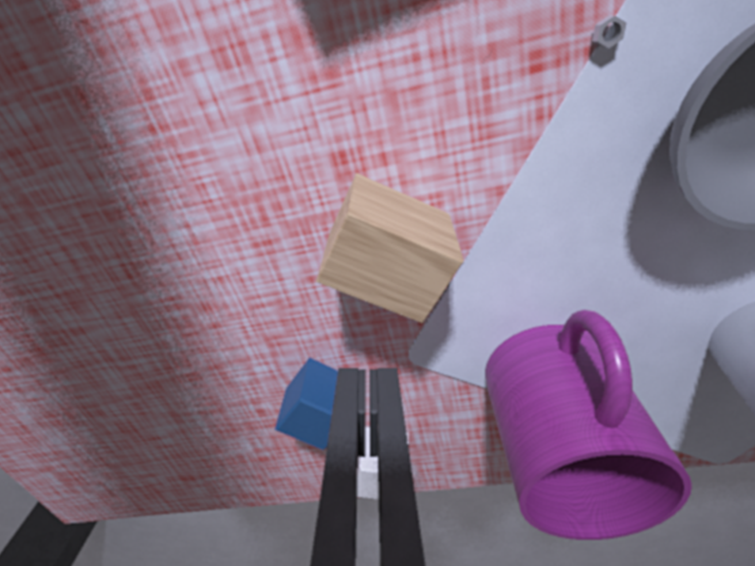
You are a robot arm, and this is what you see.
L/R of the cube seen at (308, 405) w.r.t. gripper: left
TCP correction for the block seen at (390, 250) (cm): right 1; up 1
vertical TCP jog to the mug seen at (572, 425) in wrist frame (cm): down 7
